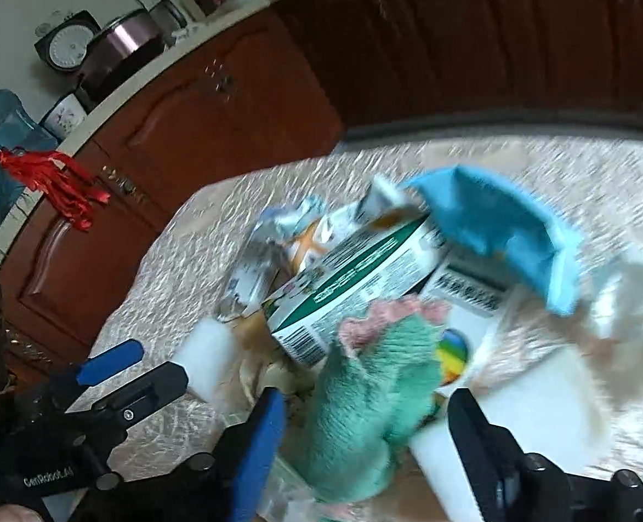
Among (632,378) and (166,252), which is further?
(166,252)

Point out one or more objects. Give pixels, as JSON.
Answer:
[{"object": "green cloth", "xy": [372, 414]}]

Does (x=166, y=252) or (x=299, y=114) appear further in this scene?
(x=299, y=114)

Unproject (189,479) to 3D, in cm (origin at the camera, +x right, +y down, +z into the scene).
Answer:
(-3.5, 5.2, 6.6)

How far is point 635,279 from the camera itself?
126 mm

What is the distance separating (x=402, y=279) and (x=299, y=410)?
96 millimetres

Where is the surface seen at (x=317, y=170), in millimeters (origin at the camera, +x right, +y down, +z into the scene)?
(-5, -98, 356)

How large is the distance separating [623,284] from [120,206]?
87.9cm

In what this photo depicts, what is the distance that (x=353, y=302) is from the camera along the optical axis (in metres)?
0.17

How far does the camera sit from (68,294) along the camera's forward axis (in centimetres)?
60.3

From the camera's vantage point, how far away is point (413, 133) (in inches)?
50.83

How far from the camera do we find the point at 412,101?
1.19 meters

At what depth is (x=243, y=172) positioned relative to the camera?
3.298 feet

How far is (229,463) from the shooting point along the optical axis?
0.239 ft

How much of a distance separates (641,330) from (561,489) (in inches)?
5.18

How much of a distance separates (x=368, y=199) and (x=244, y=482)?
0.20 meters

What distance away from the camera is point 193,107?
0.83 m

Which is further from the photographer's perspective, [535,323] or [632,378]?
[535,323]
